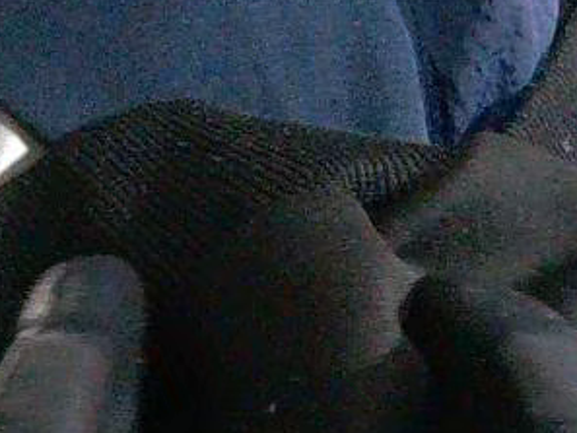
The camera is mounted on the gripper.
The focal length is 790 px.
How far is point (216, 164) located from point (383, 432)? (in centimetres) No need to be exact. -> 5 cm
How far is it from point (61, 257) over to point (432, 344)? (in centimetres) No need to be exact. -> 5 cm
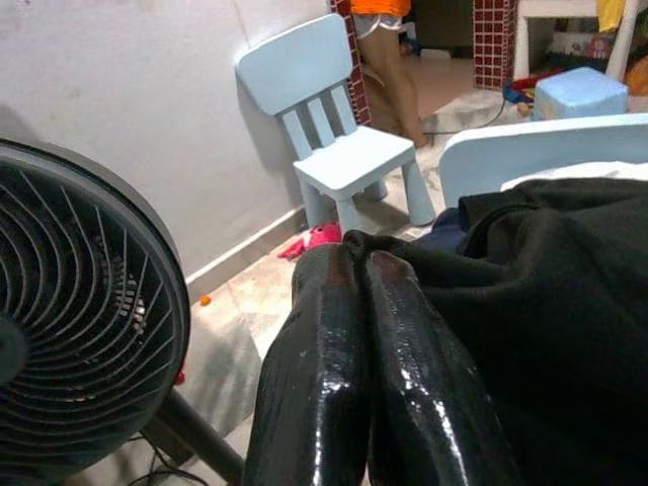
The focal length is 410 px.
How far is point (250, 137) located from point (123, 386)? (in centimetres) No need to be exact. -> 103 cm
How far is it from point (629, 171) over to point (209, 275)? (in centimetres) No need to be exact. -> 116 cm
